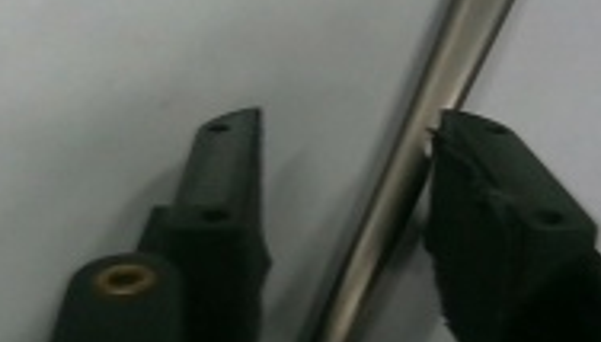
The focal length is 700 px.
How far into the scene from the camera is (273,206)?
0.11 metres

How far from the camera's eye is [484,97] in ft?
0.40

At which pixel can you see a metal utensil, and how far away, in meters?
(455, 68), 0.120 meters

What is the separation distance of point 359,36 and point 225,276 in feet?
0.20

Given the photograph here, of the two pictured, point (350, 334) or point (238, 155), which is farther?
point (350, 334)

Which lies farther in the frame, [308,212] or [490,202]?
[308,212]

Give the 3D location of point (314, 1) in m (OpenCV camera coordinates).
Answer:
(0.002, -0.031, 0.124)

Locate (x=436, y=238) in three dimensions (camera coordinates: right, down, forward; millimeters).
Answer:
(18, 9, 94)

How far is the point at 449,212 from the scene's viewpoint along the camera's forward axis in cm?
8.9

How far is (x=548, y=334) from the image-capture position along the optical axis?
0.250 feet

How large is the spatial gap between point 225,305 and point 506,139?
0.135ft

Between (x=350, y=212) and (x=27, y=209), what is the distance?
0.05 metres

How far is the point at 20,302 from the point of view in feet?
0.35

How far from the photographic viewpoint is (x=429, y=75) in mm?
120

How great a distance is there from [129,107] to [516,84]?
67mm

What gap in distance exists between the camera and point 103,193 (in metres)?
0.11

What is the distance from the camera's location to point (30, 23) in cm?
12.1

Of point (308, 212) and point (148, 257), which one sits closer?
point (148, 257)
